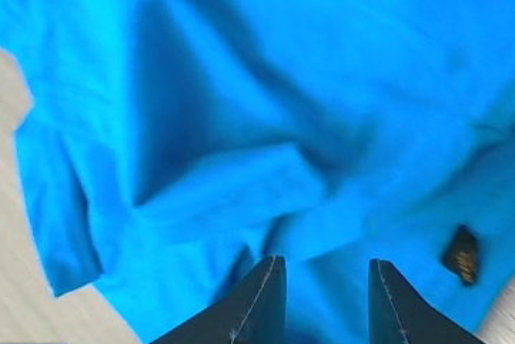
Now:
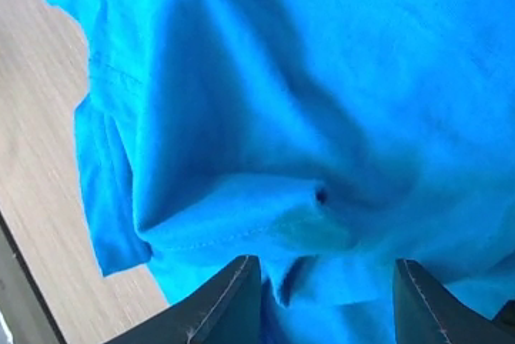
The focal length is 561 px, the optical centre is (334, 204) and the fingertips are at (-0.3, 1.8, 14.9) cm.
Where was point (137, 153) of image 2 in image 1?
[113, 148]
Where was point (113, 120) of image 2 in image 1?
[61, 135]
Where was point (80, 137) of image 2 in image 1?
[24, 158]
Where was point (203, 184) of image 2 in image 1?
[181, 165]
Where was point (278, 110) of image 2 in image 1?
[243, 93]
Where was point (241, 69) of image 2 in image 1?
[204, 62]
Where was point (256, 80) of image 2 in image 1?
[219, 71]
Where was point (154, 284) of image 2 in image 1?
[103, 305]
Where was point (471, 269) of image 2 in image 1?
[429, 194]
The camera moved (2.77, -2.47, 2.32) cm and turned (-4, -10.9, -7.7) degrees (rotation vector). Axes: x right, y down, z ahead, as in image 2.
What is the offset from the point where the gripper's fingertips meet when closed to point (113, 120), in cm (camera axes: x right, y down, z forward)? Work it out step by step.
Same point in image 1: (61, 135)
Lens distortion: small
With the camera's turn undone = (61, 135) rotated by (4, 10.9, 7.7) degrees = (194, 74)
Shift in x = 194 − 113 = 81 px
Pixels from centre = 194 − 334 = -140 px
Depth = (focal length × move right − pixels from centre × move ahead) / shift = (561 × 2.77 − (-140) × 2.32) / 81 = (1553.97 − (-324.8)) / 81 = 1878.77 / 81 = 23.2 cm
Right of the camera = (x − centre x) × depth / focal length = (113 − 334) × 23.2 / 561 = -9.1 cm
Down from the camera = (y − centre y) × depth / focal length = (120 − 204) × 23.2 / 561 = -3.5 cm
From the fingertips = (right, down, depth) − fingertips = (-9.1, -3.5, 23.2) − (-0.3, 1.8, 14.9) = (-8.8, -5.3, 8.3) cm
If I closed now, would that point be between the fingertips? no
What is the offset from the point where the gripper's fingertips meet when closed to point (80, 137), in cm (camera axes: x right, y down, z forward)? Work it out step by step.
Same point in image 1: (24, 158)
Lens distortion: small
With the camera's turn undone = (24, 158) rotated by (4, 10.9, 7.7) degrees = (159, 92)
Shift in x = 159 − 80 = 79 px
Pixels from centre = 159 − 334 = -175 px
Depth = (focal length × move right − pixels from centre × move ahead) / shift = (561 × 2.77 − (-175) × 2.32) / 79 = (1553.97 − (-406)) / 79 = 1959.97 / 79 = 24.8 cm
Right of the camera = (x − centre x) × depth / focal length = (80 − 334) × 24.8 / 561 = -11.2 cm
Down from the camera = (y − centre y) × depth / focal length = (137 − 204) × 24.8 / 561 = -3.0 cm
From the fingertips = (right, down, depth) − fingertips = (-11.2, -3.0, 24.8) − (-0.3, 1.8, 14.9) = (-10.9, -4.8, 9.9) cm
If I closed now, would that point be between the fingertips? no
